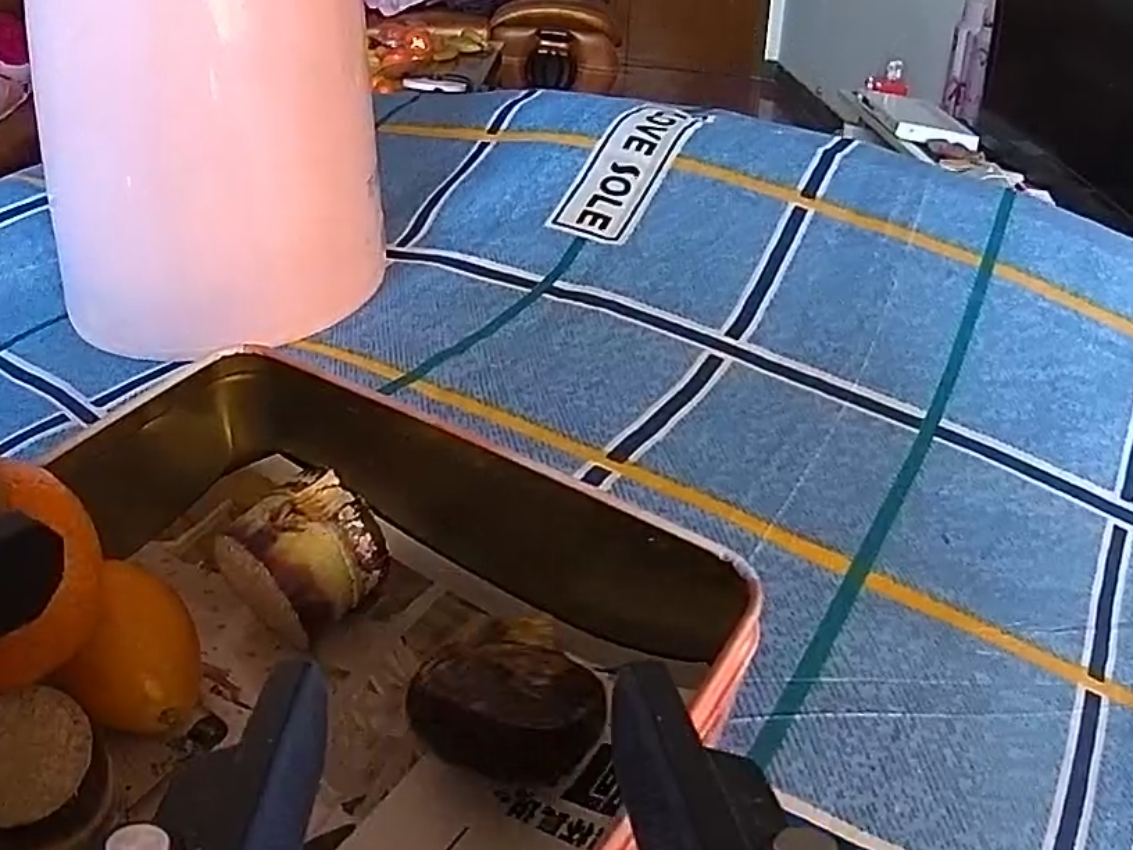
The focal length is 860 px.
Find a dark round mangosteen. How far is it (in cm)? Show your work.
Location: (510, 709)
Endpoints: (443, 647), (574, 770)
Apparent size = √((574 - 443)² + (770 - 647)²) = 180 px
Physical size ≈ 3.6 cm
Depth = focal length · physical size / apparent size = 860 · 3.6 / 180 = 17.2 cm
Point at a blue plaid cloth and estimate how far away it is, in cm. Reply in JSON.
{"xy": [1079, 549], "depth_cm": 21.5}
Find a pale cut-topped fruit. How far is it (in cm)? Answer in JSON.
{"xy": [315, 549], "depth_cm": 18.1}
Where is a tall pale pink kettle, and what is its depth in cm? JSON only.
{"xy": [204, 63], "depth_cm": 24.6}
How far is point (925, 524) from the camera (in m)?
0.227
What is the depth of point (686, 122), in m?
0.350
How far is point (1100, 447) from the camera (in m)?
0.234
